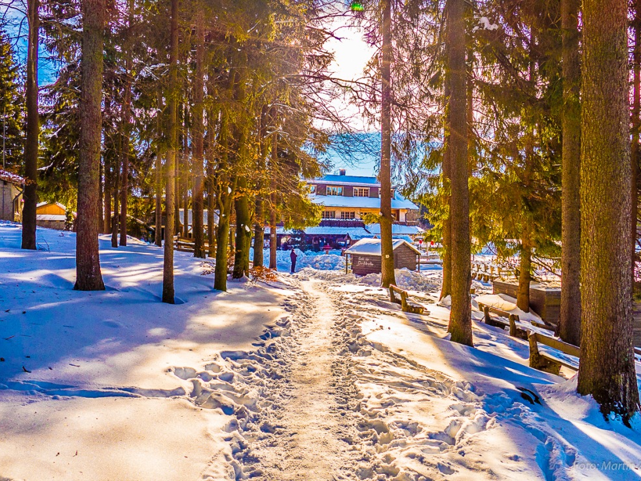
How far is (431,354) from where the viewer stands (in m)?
6.77

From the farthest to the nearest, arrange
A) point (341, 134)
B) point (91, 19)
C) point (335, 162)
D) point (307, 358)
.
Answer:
point (335, 162), point (341, 134), point (91, 19), point (307, 358)

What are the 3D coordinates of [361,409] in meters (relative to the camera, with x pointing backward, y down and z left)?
(-4.65, 2.14, -0.52)

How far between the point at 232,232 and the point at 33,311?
63.3 feet

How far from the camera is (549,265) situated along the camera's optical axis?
15.4m

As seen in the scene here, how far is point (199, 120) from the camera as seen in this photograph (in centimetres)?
1029

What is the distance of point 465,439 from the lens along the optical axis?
3.83 m

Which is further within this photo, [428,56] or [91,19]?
[428,56]

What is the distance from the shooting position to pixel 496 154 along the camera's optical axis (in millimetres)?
12240

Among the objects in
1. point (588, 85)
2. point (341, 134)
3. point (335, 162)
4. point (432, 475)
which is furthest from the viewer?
point (335, 162)

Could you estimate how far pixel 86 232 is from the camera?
26.9ft

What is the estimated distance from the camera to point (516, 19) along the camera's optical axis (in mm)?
10131

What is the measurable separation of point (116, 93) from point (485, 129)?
53.6 feet

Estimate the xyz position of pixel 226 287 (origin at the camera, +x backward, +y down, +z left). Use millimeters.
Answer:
(-11865, 1503, 3022)

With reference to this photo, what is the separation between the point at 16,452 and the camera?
2999 millimetres

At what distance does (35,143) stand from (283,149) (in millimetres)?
9775

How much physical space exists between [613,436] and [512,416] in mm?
1082

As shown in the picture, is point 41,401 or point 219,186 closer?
point 41,401

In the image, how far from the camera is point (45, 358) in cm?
478

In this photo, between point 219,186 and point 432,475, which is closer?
point 432,475

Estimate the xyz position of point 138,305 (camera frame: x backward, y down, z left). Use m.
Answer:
(-7.98, 1.40, 3.91)

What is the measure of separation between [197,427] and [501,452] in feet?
10.2

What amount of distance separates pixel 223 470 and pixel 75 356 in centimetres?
300
